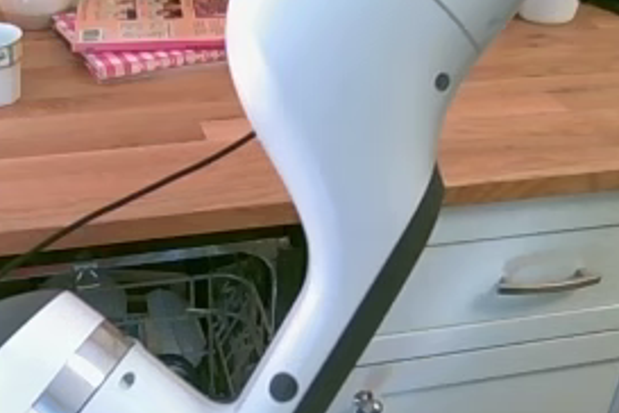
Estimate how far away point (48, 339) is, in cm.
43.4
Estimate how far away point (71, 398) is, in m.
0.43
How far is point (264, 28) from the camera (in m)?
0.37
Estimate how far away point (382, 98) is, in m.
0.37
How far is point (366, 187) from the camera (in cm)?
38.6
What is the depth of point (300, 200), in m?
0.40
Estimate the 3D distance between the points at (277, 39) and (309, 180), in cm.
6.0
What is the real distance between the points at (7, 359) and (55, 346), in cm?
2.3
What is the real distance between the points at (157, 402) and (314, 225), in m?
0.12
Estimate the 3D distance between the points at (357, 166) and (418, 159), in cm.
2.9
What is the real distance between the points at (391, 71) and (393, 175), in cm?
4.5
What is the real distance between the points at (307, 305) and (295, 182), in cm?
6.0
